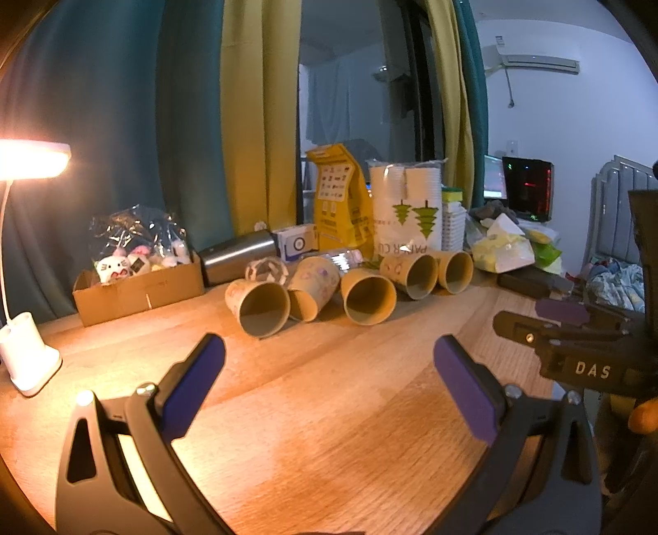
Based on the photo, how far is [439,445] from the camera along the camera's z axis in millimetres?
147

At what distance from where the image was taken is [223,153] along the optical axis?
415 millimetres

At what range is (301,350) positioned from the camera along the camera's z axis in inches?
11.08

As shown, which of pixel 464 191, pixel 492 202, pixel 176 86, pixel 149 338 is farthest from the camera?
pixel 464 191

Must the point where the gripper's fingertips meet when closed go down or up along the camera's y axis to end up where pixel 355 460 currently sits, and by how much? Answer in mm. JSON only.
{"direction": "down", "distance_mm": 107}

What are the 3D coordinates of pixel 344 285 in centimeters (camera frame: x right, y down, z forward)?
(2.4, 2.4, 33.9)

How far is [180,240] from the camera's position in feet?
1.43

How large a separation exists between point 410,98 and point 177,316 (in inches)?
55.28

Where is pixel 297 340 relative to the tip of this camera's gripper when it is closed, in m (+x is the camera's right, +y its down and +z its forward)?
(-0.036, 0.054, 0.170)

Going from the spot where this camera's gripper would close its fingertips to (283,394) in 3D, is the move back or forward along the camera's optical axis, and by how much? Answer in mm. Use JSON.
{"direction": "forward", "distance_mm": 84}

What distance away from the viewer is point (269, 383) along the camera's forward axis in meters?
0.23

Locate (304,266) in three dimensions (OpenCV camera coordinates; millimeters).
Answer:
(-33, -1, 369)

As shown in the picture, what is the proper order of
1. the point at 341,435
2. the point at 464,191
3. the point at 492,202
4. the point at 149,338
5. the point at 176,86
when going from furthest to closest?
the point at 464,191
the point at 492,202
the point at 176,86
the point at 149,338
the point at 341,435

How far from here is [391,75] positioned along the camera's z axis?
1.09 meters

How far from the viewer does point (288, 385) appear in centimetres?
22.5

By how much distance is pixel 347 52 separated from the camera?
1168 millimetres

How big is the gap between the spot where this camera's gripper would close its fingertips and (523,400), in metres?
0.10

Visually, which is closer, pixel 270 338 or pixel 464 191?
pixel 270 338

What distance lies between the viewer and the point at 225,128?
1.293 ft

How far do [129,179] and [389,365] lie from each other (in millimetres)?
531

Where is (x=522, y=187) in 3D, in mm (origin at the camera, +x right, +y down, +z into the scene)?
(1454, -596, 1386)

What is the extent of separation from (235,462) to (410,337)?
0.24 metres

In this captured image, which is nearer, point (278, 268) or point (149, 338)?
point (149, 338)

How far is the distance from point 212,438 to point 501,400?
20.6cm

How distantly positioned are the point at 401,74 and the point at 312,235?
117.9 centimetres

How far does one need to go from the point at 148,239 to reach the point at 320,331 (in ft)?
1.15

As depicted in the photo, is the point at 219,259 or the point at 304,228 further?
the point at 304,228
